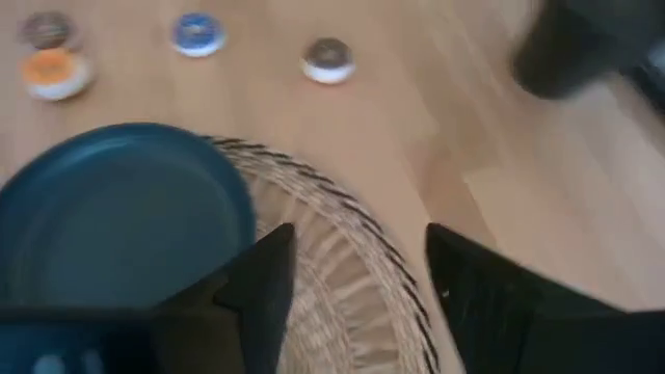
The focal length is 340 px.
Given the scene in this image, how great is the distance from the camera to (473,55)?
1.231ft

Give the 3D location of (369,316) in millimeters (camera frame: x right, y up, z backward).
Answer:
(29, -99, -258)

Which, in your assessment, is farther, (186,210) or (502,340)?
(186,210)

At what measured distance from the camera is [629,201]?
0.320 metres

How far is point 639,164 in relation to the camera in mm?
337

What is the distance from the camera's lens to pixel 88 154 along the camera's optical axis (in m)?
0.266

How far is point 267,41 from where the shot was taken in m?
0.361

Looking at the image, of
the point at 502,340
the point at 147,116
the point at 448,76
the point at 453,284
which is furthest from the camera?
the point at 448,76

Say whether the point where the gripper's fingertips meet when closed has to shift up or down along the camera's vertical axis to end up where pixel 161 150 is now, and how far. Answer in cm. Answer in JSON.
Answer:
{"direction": "up", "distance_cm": 4.9}

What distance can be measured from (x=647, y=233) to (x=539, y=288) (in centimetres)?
35.3

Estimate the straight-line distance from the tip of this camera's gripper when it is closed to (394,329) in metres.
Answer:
0.176

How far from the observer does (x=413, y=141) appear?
1.072ft

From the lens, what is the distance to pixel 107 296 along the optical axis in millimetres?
241

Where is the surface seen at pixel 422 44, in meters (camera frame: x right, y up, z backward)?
(0.101, 0.161, -0.376)

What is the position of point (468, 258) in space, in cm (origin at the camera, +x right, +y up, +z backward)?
(3.2, -1.7, -7.9)

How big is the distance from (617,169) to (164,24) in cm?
49.4

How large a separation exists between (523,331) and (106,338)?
65mm

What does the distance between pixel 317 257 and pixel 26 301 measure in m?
0.207

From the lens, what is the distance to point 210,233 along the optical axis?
26.2cm

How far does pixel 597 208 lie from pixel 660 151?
0.110 m

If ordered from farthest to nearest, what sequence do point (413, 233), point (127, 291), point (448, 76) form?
point (448, 76)
point (413, 233)
point (127, 291)

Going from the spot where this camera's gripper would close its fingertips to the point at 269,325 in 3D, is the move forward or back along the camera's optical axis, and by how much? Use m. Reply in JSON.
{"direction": "back", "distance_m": 0.034}

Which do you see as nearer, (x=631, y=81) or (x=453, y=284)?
(x=453, y=284)

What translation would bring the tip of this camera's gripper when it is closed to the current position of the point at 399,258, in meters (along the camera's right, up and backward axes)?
(0.045, -0.040, -0.169)

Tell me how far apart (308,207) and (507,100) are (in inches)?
9.59

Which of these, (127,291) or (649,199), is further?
(649,199)

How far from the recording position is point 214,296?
0.061m
